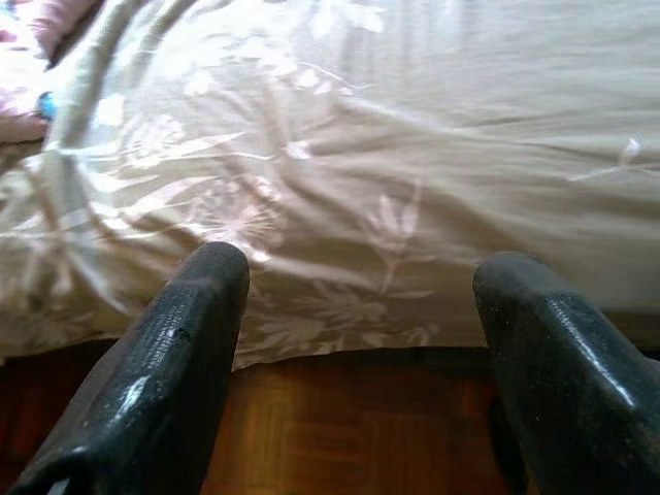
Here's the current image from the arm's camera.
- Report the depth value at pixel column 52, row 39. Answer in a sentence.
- Relative to the camera, pixel column 52, row 39 sits at a depth of 17 inches.
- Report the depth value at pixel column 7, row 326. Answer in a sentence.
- Relative to the camera, pixel column 7, row 326 sits at a depth of 18 inches.
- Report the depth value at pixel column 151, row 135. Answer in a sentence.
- Relative to the camera, pixel column 151, row 135 sits at a depth of 15 inches.
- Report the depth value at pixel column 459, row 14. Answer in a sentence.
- Relative to the camera, pixel column 459, row 14 sits at a depth of 13 inches.
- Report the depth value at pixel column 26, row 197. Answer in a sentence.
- Relative to the camera, pixel column 26, row 197 sits at a depth of 15 inches.
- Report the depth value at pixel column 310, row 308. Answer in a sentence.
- Relative to the camera, pixel column 310, row 308 sits at a depth of 14 inches.
